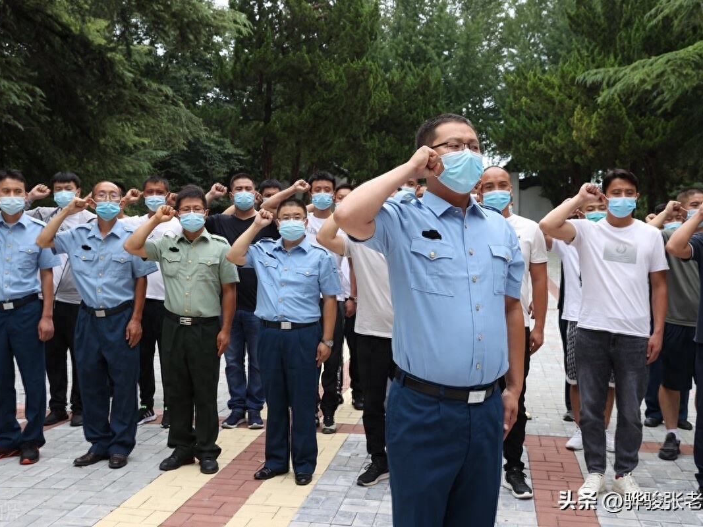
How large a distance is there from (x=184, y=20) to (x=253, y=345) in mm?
9634

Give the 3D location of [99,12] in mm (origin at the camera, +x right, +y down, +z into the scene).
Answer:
(-4988, -4981, 13521)

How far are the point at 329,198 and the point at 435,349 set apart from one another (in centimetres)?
417

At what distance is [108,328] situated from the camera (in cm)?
528

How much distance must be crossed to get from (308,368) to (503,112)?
1071 inches

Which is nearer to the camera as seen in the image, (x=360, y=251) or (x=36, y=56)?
(x=360, y=251)

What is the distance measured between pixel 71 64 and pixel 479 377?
46.9 feet

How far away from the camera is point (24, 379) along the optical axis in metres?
5.34

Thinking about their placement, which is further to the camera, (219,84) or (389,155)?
(389,155)

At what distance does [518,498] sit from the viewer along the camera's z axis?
4586 mm

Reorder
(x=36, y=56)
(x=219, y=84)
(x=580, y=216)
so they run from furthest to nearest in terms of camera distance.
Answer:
(x=219, y=84) > (x=36, y=56) > (x=580, y=216)

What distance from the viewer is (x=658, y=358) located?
20.5 feet

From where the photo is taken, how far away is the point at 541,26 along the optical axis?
3999cm

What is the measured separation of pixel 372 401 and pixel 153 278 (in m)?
2.70

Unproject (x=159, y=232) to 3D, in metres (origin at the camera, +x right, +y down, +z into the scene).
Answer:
(-1.84, -0.29, 6.56)

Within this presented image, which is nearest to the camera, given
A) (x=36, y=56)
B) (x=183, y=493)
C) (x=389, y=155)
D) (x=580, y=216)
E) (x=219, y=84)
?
(x=183, y=493)

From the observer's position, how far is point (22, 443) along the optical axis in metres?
5.29

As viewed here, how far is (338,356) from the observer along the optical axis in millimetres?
6628

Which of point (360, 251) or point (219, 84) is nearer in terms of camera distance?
point (360, 251)

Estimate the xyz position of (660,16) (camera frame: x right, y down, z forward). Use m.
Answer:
(6.53, -5.21, 14.54)

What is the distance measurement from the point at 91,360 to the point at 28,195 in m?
1.56

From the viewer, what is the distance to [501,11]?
1730 inches

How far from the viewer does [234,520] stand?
4216mm
